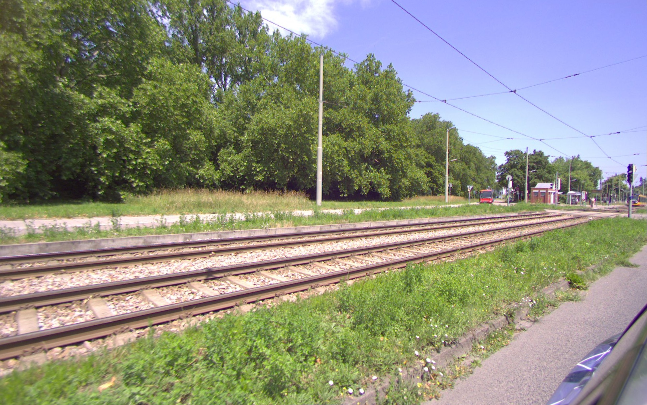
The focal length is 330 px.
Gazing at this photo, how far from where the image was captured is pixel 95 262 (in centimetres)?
570

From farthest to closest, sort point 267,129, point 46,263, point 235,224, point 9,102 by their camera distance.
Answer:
point 267,129 > point 9,102 > point 235,224 > point 46,263

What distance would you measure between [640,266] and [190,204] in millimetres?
15647

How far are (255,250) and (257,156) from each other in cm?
3396

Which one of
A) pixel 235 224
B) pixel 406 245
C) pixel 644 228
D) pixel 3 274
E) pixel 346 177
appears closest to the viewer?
pixel 3 274

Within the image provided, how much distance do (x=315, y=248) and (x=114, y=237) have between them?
4774mm

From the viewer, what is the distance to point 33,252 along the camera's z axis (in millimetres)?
6910

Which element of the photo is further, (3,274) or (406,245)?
(406,245)

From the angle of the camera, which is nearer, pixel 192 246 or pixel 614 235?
pixel 192 246

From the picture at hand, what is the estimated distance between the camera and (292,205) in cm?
2052

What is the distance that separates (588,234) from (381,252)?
24.6 feet

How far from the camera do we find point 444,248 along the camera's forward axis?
361 inches

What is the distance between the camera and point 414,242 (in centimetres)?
973

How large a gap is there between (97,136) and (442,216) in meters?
22.1

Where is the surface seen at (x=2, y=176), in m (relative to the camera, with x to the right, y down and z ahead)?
(-14.11, -0.97, 14.91)

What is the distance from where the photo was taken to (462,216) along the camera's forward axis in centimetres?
2051

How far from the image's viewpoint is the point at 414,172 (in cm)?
5502

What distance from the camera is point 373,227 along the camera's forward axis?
43.6 feet

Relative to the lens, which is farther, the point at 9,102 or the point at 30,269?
the point at 9,102

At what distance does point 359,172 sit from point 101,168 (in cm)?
2833

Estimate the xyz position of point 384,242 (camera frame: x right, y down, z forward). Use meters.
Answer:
(1.90, 1.22, 9.72)

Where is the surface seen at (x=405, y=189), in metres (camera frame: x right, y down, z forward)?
(14.59, -1.51, 56.30)

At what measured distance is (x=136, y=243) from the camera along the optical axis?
26.9 ft
